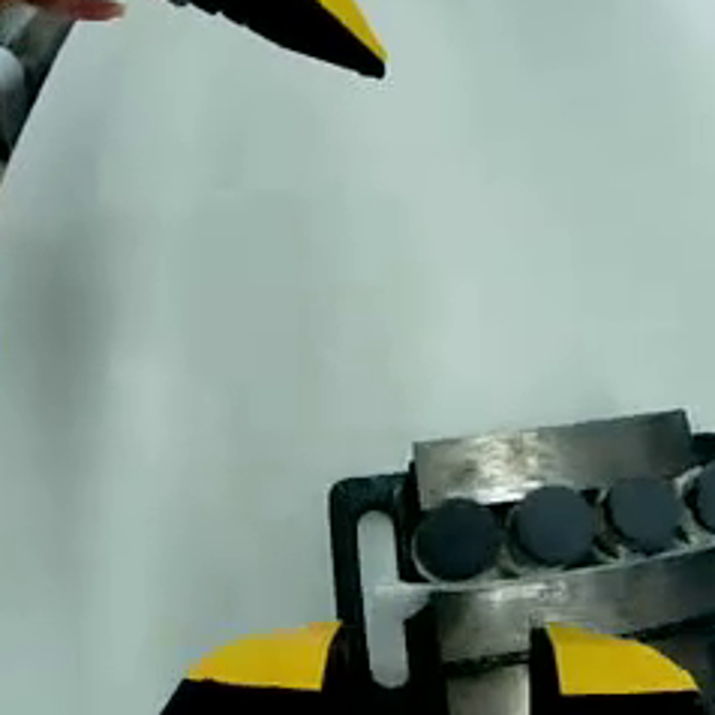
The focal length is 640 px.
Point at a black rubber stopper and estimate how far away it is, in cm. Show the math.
Location: (458, 542)
Edges: (416, 560), (494, 521)
Span in pixels = sqrt((494 - 416)^2 + (560 - 521)^2) = 87 px
Real span ≈ 2.0 cm
Distance = focal length * real span / span in pixels = 640 * 2.0 / 87 = 14.7 cm
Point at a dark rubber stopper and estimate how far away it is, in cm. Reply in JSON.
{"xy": [644, 509], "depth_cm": 13.8}
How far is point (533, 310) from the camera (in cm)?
24.0
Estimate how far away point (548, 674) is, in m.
0.090
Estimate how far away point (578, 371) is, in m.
0.227
